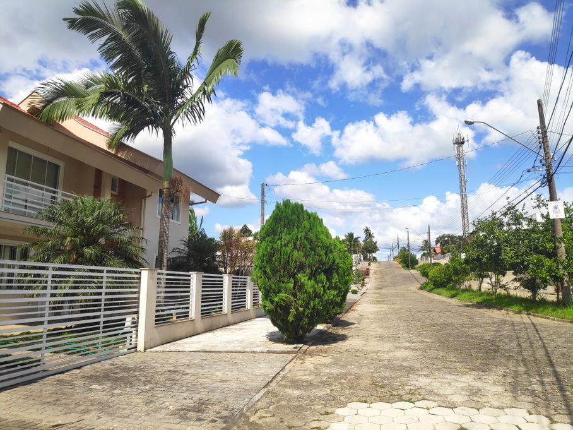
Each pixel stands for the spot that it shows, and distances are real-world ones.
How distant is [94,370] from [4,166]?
8142 millimetres

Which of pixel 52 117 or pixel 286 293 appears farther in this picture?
pixel 52 117

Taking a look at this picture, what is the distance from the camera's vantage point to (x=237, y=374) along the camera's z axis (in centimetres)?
650

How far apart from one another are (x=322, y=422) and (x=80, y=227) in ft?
25.3

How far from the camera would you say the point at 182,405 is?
16.1 ft

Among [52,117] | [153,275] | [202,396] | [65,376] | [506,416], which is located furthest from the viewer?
[52,117]

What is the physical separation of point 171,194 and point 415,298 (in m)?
22.0

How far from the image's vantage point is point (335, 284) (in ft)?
30.8

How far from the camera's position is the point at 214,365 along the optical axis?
7191 millimetres

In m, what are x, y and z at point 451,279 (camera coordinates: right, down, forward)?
(14.45, 5.64, 35.00)

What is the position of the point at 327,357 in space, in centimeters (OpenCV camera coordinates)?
(82, 284, 796)

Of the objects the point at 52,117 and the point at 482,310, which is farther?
the point at 482,310

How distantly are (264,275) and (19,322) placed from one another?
472cm

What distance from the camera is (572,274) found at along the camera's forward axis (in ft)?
47.9

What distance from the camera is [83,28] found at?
11711mm

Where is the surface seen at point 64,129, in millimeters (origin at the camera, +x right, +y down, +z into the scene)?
(-8609, -3331, 15516)

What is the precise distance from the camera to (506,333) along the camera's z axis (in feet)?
35.3

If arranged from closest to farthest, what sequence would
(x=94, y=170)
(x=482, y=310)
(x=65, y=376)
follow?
(x=65, y=376) → (x=94, y=170) → (x=482, y=310)

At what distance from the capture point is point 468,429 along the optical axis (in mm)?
3988

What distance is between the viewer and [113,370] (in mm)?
6645

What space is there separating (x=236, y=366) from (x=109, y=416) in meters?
2.89

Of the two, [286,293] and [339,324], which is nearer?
[286,293]

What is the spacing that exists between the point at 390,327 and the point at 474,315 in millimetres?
5852
